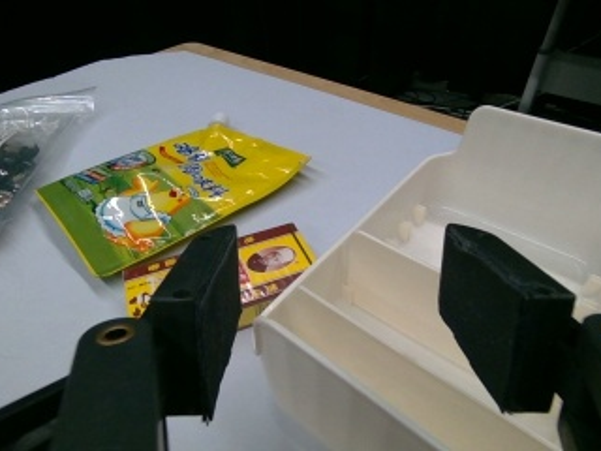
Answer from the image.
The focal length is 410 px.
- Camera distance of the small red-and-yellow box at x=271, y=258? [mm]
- 272 millimeters.
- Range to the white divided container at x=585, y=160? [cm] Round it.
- 26 centimeters.
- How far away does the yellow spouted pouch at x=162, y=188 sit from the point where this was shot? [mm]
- 340 millimeters.
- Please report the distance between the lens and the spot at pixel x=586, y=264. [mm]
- 276 millimeters.
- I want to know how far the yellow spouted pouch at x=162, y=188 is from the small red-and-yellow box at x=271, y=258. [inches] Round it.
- 5 inches.
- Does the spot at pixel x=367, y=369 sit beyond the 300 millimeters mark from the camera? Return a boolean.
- False
